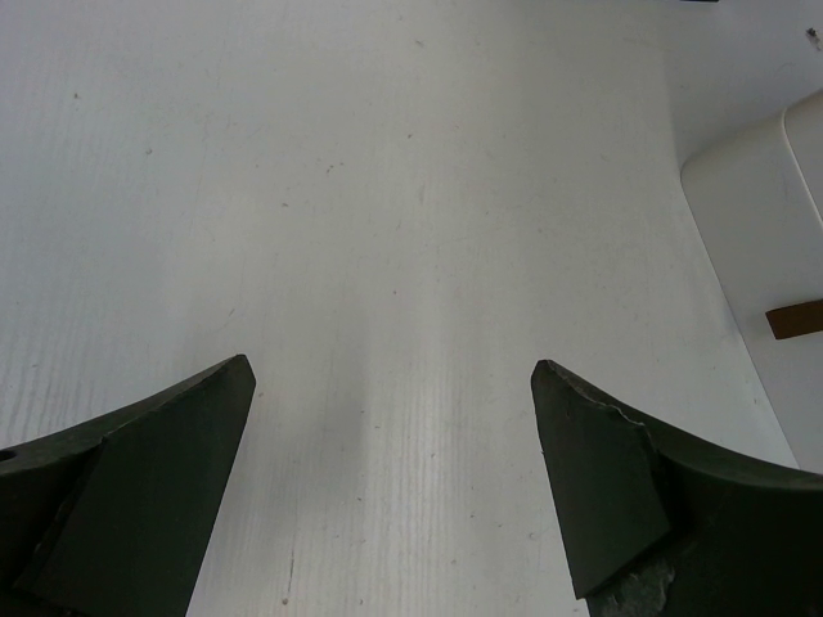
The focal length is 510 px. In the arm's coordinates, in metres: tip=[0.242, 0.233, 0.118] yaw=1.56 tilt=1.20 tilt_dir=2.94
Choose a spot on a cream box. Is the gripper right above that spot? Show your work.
Cream box: at (772, 257)
Going straight down, the gripper lands at: (307, 402)
Gap right in the image ≈ 0.302 m
Gap up in the image ≈ 0.107 m
Image right, in the arm's axes = (cos(yaw), sin(yaw)) = (cos(1.56), sin(1.56)) = (0.011, 1.000)
Image up, in the arm's axes = (-sin(yaw), cos(yaw)) = (-1.000, 0.011)
Move = gap right · image right + gap up · image up = 0.302 · (0.011, 1.000) + 0.107 · (-1.000, 0.011) = (-0.104, 0.303) m
Target = tip + move = (0.242, 0.233) + (-0.104, 0.303) = (0.138, 0.536) m
Length of the move = √((-0.104)² + 0.303²) = 0.320 m
Lined up (within 0.02 m)? 0.320 ≥ 0.02, so no
